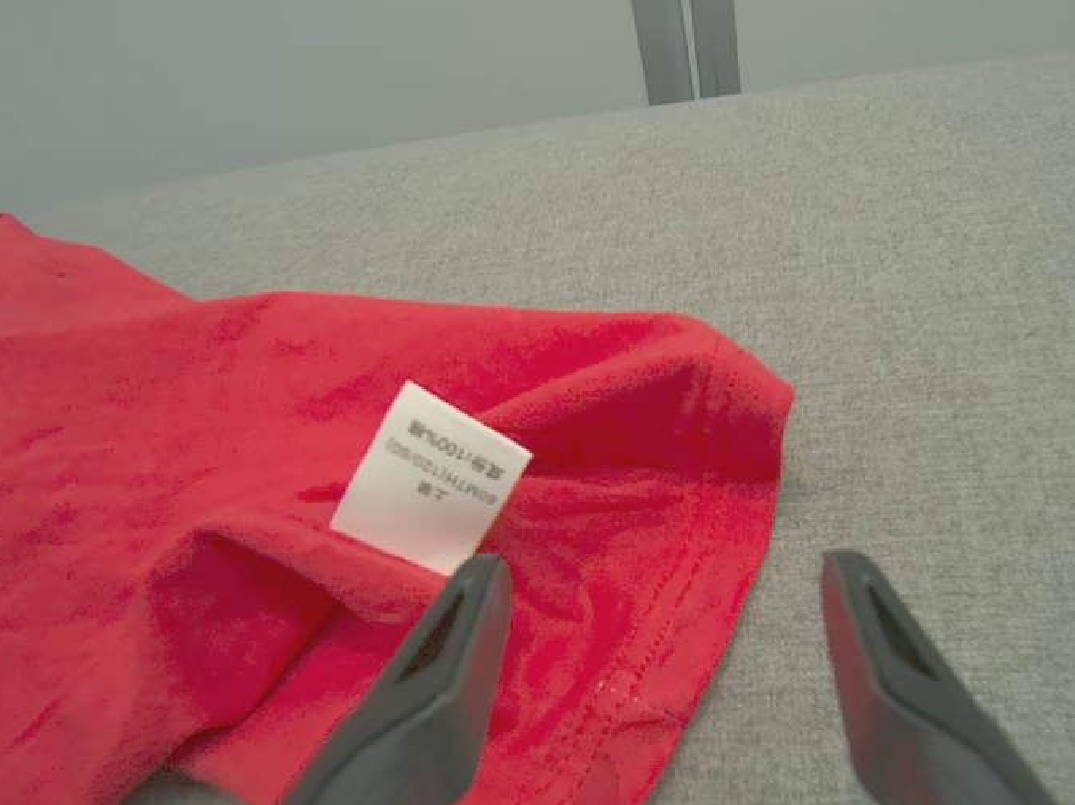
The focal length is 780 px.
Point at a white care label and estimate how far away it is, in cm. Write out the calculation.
Position in the image: (442, 466)
Edge pixels: (389, 553), (469, 416)
Apparent span = √((469 - 389)² + (553 - 416)²) = 159 px
Actual span ≈ 3.0 cm
Distance from the camera = focal length × actual span / apparent span = 780 × 3.0 / 159 = 14.7 cm
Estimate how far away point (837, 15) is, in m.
0.566
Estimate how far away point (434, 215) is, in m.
0.295
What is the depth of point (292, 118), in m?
0.653
